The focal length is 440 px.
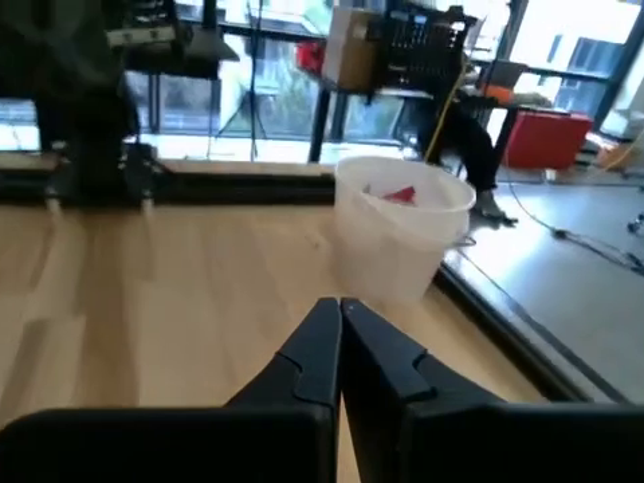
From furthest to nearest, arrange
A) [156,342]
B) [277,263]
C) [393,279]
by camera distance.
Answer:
1. [277,263]
2. [393,279]
3. [156,342]

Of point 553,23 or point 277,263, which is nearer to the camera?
point 277,263

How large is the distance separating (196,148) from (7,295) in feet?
10.034

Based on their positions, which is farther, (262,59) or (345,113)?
(345,113)

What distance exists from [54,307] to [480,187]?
3.096 m

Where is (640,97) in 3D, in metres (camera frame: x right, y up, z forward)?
(3.231, 1.464, 4.550)

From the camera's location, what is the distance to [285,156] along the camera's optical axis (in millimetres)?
3347

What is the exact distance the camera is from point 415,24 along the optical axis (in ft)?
6.896

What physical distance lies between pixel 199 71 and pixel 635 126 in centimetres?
544.9

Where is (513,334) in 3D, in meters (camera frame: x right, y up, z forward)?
(0.180, -0.088, 0.419)

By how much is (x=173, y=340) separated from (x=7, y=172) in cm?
35.9

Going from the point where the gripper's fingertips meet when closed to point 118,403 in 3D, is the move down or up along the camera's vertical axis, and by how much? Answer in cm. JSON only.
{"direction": "down", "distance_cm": 9.3}

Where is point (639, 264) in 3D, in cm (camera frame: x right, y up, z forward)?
(195.4, -14.6, 276.1)

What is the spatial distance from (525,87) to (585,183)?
5.495 feet

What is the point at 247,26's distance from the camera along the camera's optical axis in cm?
323.1

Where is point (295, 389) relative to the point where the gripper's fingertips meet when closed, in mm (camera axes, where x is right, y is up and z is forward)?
(-9, -2, -47)

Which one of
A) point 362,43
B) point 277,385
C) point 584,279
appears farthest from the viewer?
point 584,279

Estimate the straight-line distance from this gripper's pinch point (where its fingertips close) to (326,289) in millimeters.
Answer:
354

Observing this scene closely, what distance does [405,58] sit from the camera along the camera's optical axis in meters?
2.178

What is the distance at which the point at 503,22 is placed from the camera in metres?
3.533

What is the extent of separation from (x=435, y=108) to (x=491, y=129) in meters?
0.977

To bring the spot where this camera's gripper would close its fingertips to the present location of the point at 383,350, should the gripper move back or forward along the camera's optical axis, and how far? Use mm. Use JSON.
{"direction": "back", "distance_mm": 33}

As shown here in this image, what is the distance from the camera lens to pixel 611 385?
172.6 cm

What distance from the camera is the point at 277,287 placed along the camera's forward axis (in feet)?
1.466

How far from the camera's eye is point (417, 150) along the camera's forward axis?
3.133 m

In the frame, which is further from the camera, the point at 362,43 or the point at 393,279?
the point at 362,43

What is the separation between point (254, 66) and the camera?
3387 millimetres
